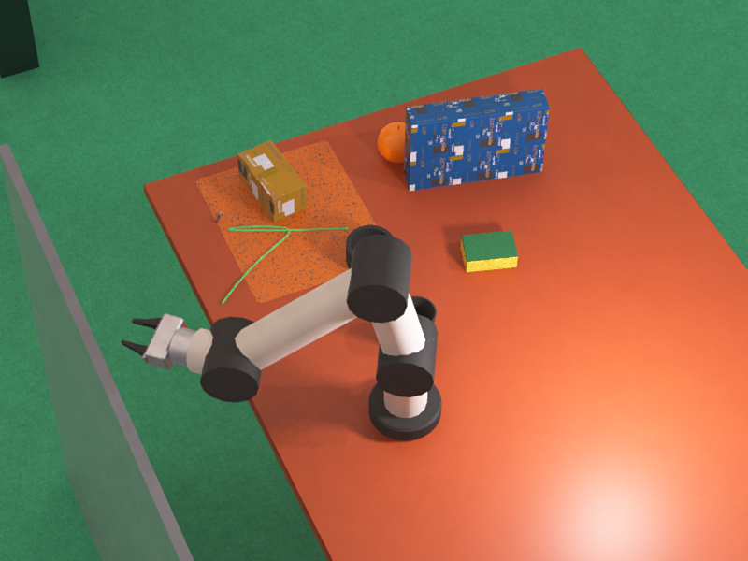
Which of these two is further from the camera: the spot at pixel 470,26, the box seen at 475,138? spot at pixel 470,26
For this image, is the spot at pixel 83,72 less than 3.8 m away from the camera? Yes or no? no
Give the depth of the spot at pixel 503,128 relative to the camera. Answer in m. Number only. 3.58
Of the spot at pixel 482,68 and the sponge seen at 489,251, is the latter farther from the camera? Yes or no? no
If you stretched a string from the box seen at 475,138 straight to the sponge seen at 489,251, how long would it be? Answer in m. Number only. 0.23
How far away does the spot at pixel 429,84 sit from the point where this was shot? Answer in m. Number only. 5.15
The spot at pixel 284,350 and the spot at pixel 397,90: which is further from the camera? spot at pixel 397,90
